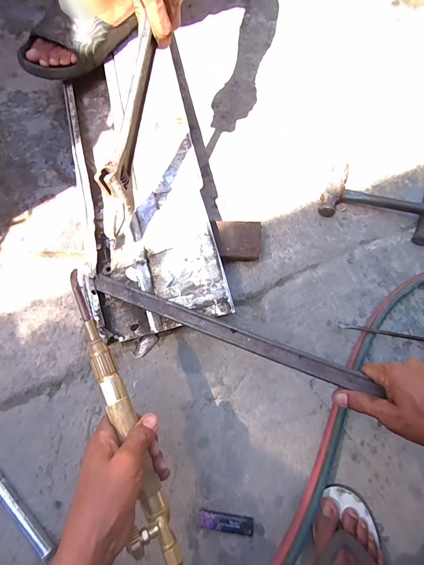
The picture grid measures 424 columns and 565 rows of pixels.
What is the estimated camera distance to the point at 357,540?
16.98 inches

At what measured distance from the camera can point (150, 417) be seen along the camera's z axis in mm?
348

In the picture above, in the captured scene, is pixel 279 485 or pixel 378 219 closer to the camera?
pixel 279 485

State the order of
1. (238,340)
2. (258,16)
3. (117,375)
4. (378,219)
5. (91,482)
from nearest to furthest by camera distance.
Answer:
(91,482)
(117,375)
(238,340)
(378,219)
(258,16)

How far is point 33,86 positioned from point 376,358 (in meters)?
0.85

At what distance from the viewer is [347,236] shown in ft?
1.91

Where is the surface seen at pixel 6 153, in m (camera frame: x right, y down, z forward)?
(-0.402, -0.253, 0.612)

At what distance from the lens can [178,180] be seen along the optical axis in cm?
52.6

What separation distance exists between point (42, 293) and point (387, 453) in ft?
2.04

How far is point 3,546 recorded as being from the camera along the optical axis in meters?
0.44

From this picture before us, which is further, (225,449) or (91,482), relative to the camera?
(225,449)

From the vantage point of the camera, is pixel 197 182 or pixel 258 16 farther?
pixel 258 16

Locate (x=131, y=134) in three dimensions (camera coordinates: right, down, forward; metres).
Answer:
(-0.106, -0.196, 0.413)

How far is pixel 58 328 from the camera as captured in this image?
20.78 inches

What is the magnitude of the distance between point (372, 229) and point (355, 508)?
1.503ft

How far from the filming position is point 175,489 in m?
0.47

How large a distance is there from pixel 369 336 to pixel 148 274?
14.67 inches

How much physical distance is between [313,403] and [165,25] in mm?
569

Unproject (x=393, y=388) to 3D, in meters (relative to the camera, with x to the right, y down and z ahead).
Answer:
(0.193, 0.113, 0.332)

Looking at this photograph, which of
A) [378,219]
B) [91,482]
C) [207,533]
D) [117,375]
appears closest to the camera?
[91,482]

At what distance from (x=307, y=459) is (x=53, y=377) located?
1.380 ft

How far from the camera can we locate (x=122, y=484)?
0.28 meters

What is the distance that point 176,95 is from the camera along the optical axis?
58.1cm
